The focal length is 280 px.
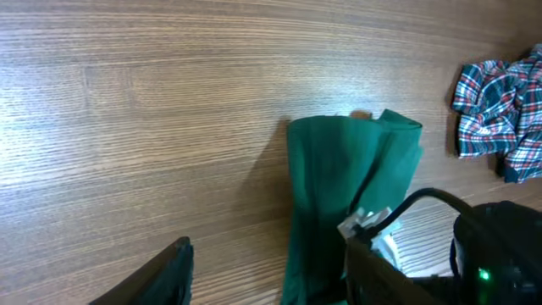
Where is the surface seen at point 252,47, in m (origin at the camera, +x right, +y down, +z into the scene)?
(-0.021, -0.116, 0.302)

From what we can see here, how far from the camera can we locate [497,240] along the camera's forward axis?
0.176 meters

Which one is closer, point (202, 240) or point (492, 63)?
point (202, 240)

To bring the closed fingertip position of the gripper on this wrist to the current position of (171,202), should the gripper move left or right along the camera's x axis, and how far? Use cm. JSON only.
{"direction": "left", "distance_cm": 10.1}

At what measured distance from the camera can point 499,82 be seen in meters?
0.435

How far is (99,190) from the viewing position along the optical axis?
253 millimetres

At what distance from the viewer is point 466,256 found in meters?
0.181

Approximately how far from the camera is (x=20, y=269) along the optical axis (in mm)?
234

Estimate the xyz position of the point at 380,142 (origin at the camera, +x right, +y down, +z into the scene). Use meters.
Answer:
(0.130, -0.013, 0.327)

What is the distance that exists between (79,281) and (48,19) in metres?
0.233

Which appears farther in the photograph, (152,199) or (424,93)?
(424,93)

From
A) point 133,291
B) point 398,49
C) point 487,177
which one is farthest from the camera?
point 487,177

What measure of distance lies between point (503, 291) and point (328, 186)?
0.169 metres

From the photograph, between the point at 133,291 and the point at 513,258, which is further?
the point at 513,258

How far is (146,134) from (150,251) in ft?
0.385

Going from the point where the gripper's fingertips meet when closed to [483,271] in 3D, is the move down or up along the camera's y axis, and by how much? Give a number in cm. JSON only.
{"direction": "down", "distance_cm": 4.1}

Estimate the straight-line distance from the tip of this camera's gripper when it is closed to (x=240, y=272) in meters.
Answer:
0.247

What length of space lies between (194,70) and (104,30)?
0.084 meters

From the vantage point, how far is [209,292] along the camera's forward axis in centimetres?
30.3

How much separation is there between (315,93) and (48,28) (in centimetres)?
26.7

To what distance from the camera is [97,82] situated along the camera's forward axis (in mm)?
247

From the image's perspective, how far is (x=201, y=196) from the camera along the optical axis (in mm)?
291

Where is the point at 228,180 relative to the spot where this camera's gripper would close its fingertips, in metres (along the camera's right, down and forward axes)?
(-0.047, -0.004, 0.207)

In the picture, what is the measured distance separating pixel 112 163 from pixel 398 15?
0.405 m

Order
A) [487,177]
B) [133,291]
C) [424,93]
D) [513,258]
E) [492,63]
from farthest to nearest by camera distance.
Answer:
[487,177], [492,63], [424,93], [513,258], [133,291]

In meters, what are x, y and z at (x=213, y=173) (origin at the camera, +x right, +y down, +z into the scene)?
(-0.062, 0.021, 0.295)

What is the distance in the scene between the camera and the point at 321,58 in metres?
0.337
